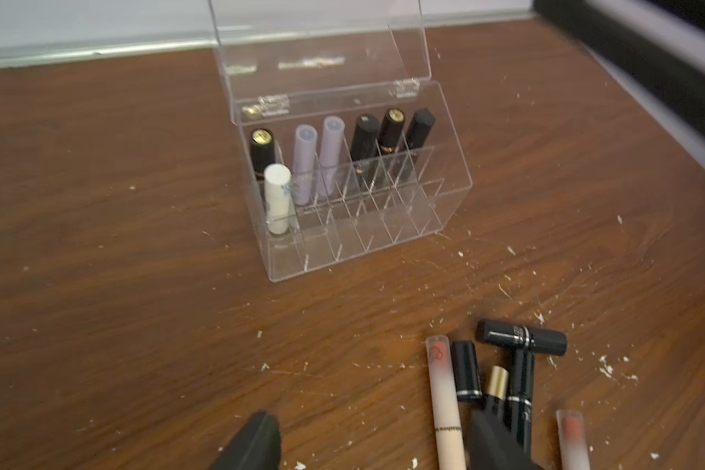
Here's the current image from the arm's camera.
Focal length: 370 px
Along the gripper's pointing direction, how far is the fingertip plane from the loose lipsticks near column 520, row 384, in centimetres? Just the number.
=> 14.2
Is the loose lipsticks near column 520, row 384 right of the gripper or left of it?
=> right
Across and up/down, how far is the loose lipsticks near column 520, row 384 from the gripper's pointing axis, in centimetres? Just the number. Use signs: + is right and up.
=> 12.0, -16.1
